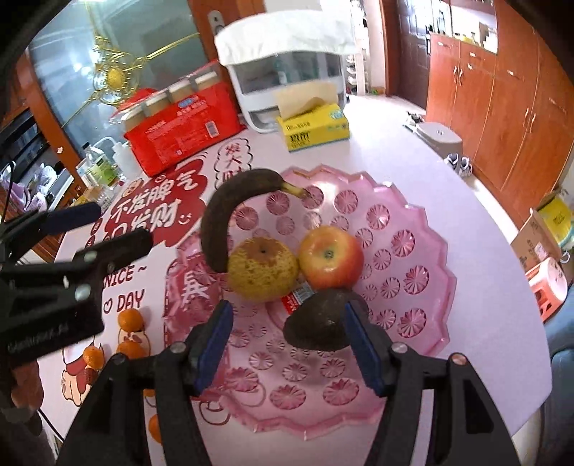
**Question:** Across the image, toward the dark avocado, which way does the dark overripe banana need to go? Left or right?
**Answer:** right

**Question:** Thinking about the yellow tissue box near (316, 129), would the red apple need to go farther away from the camera or closer to the camera to end up in the same spot?
**Answer:** farther

**Question:** is the yellow tissue box near (316, 129) farther from the camera than the dark overripe banana or closer? one word please
**Answer:** farther

**Question:** From the camera's view, does the pink plastic tray near (395, 244) sit to the right or to the left of the dark overripe banana?
**Answer:** right

**Question:** To get the yellow speckled pear onto the yellow tissue box near (316, 129), is the required image direction down or up?
**Answer:** up

**Question:** the spot where the pink plastic tray near (395, 244) is: what camera-relative move (left/right, up/down, forward/back) gets the yellow speckled pear near (264, 269) there? Give it in cm. No need to be exact.
**Answer:** right by 14 cm / up by 2 cm / forward by 2 cm

**Question:** quick one: does the red apple move right or left to get to the dark overripe banana?
**Answer:** left

